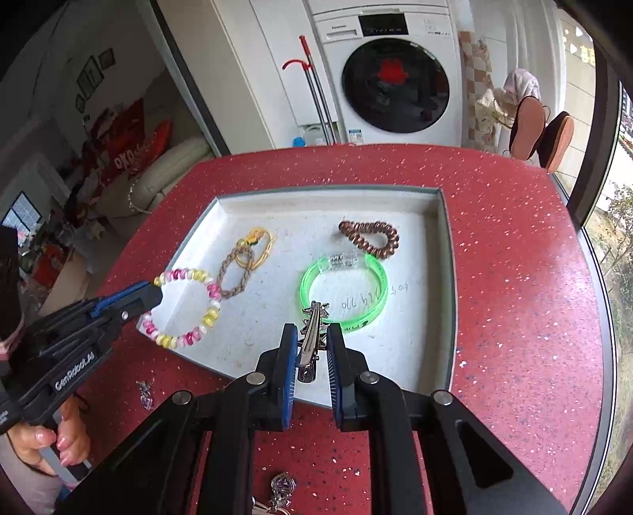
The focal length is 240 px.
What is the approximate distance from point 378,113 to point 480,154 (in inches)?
34.64

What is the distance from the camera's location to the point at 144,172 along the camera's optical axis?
883 millimetres

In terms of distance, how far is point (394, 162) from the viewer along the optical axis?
1.029 feet

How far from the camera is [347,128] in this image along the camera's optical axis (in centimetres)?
108.6

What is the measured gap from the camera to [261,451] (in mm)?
150

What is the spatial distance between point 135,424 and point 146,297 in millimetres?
174

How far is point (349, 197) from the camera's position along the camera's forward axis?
0.254 metres

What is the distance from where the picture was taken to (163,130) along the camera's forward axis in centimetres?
113.1

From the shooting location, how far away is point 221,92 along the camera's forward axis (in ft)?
2.630

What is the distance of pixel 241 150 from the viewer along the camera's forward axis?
1.073m

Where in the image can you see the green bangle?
[343,295]

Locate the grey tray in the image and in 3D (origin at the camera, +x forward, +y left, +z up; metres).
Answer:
(445, 277), at (0.174, -0.109, -0.006)

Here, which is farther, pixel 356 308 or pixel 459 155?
pixel 459 155

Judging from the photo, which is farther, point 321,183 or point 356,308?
point 321,183

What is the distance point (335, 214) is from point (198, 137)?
1.184 meters

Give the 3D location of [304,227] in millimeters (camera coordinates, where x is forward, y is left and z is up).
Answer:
(272, 6, 49)

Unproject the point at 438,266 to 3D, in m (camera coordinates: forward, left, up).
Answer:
(0.198, -0.115, 0.004)

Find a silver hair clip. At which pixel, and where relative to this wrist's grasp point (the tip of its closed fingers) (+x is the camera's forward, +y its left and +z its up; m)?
(311, 337), offset (-0.007, 0.000, 0.002)

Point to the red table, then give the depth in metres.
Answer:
(514, 317), 0.151 metres

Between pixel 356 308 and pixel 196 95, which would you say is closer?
pixel 356 308

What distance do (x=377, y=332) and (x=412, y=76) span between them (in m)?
1.105
